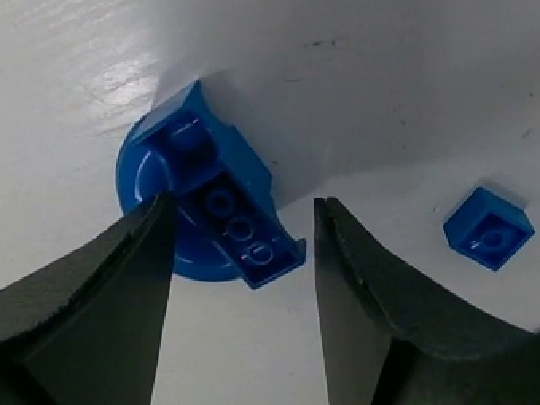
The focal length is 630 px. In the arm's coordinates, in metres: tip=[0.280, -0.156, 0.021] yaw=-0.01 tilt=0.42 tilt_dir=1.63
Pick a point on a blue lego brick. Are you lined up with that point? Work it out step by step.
Blue lego brick: pixel (486, 230)
Spot straight below the gripper: (242, 205)
Offset right in the picture: about 0.062 m
Offset up in the picture: about -0.011 m
Picture right, in the arm's axes = (cos(yaw), sin(yaw)) = (cos(-0.01), sin(-0.01)) = (1.000, -0.010)
Picture up, in the arm's axes = (-sin(yaw), cos(yaw)) = (0.010, 1.000)
Move = offset right * picture right + offset up * picture up = 0.062 * (1.000, -0.010) + (-0.011) * (0.010, 1.000) = (0.062, -0.012) m
New position = tip + move = (0.280, -0.156) + (0.062, -0.012) = (0.342, -0.168) m
Length of the move = sqrt(0.062^2 + (-0.012)^2) = 0.063 m
Lined up (within 0.02 m)? 0.063 >= 0.02, so no
